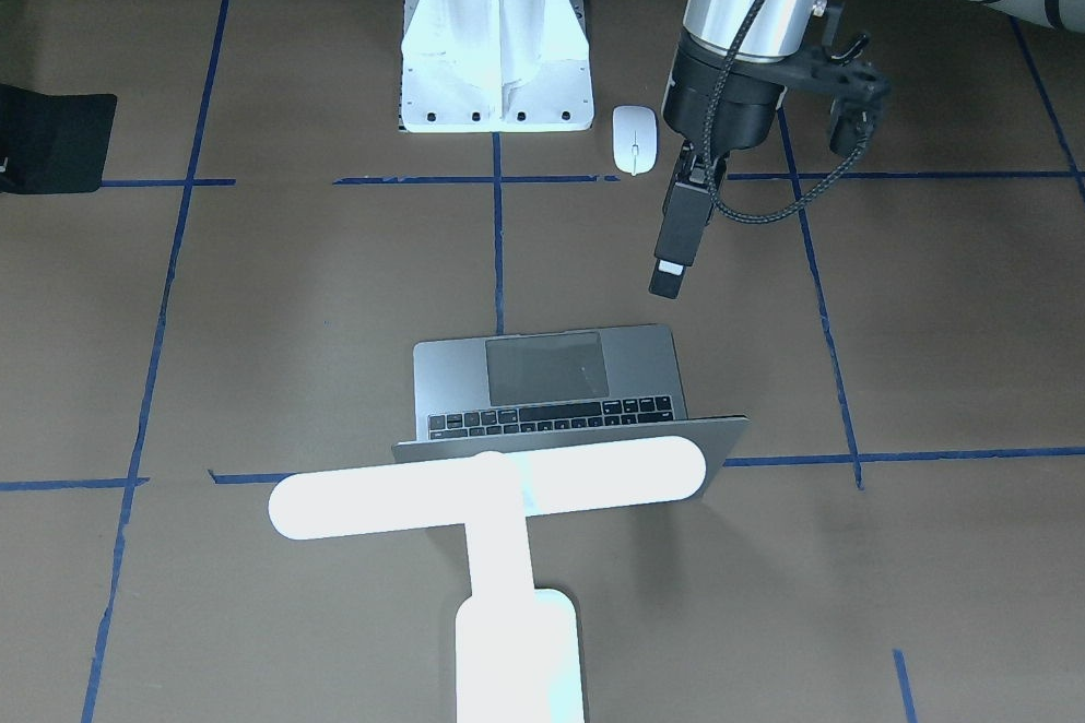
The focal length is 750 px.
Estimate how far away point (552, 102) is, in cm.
103.9
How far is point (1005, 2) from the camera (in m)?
0.733
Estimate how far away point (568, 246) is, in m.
0.962
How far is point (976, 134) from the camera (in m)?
1.069
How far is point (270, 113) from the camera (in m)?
1.021
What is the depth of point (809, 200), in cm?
101.2
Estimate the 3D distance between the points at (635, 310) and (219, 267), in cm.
51.3
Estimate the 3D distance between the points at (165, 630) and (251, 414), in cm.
23.7
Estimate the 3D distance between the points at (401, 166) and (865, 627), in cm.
78.6
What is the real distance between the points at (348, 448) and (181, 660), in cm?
26.2
